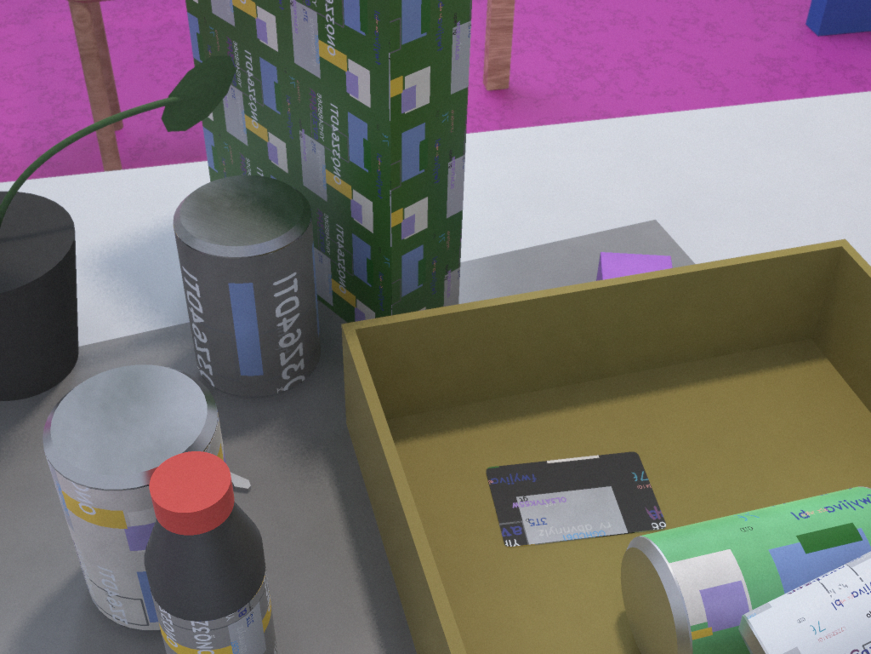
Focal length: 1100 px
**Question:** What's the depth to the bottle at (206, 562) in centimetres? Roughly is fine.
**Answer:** 41

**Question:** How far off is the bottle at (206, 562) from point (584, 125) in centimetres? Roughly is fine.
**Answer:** 56

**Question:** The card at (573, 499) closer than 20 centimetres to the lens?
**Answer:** no

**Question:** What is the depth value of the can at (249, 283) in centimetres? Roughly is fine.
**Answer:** 58

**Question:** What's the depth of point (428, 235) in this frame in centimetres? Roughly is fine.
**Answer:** 63

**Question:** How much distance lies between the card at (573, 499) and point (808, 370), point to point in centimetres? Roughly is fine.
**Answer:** 18

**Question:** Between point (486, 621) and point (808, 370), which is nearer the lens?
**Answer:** point (486, 621)

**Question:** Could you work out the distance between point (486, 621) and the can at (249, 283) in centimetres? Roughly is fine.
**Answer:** 21

